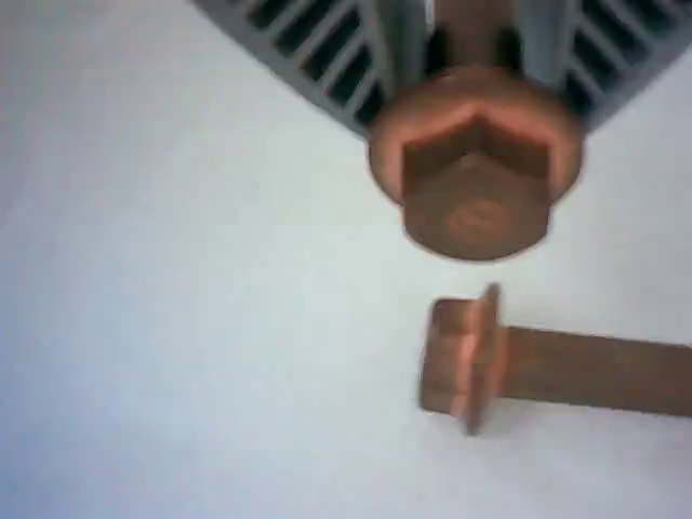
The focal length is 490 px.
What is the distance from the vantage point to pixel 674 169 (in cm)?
17.5

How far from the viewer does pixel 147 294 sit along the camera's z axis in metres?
0.18

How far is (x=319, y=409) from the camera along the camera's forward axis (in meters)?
0.21

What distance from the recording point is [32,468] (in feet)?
0.72

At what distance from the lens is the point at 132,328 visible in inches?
7.44

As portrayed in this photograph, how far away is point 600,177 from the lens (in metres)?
0.18

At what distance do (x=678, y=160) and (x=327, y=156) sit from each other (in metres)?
0.12

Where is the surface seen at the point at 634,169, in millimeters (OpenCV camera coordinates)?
(106, -30, 175)

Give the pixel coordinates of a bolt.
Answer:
(476, 173)

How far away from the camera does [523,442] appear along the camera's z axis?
8.97 inches

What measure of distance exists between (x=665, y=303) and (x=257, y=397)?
0.564ft

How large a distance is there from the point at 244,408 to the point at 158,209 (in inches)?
3.75

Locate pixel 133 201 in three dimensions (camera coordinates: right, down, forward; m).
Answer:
(-0.067, -0.017, 0.166)

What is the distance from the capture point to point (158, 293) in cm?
18.3

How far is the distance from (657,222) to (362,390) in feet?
0.43
